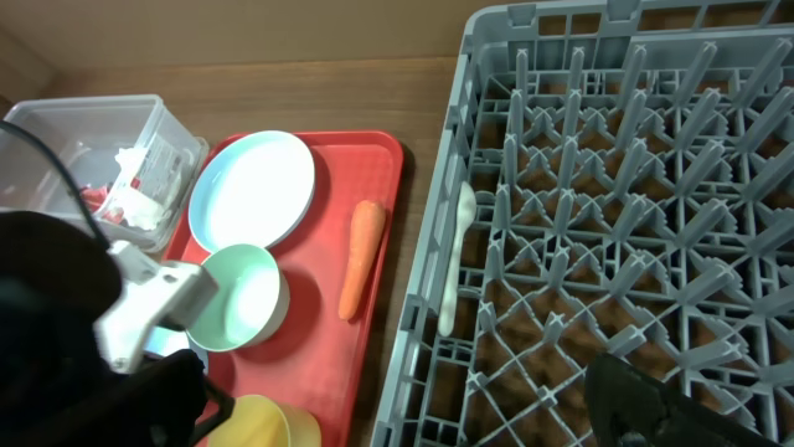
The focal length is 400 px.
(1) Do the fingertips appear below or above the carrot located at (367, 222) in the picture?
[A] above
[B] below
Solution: B
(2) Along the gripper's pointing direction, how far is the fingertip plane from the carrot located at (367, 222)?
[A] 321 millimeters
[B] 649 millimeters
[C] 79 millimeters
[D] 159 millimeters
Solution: A
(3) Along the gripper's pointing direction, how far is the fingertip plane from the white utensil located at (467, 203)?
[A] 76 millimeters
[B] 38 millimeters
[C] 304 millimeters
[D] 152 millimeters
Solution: C
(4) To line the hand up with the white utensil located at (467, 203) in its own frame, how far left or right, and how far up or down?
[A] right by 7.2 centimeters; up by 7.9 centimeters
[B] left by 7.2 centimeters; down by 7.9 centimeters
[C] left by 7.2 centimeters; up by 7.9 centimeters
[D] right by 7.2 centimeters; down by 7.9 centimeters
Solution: D
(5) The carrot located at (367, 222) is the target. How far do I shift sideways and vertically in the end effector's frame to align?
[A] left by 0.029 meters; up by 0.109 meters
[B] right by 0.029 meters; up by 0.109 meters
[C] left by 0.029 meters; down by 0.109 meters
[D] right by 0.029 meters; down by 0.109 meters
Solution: C
